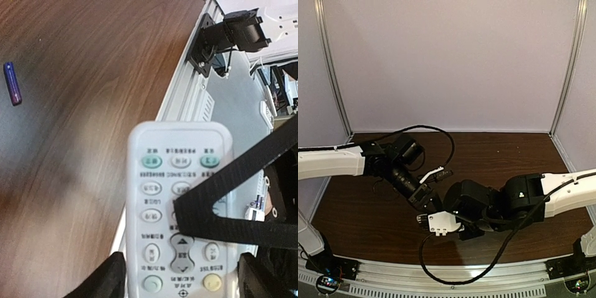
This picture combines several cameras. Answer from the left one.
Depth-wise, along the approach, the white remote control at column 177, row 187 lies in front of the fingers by 0.016 metres.
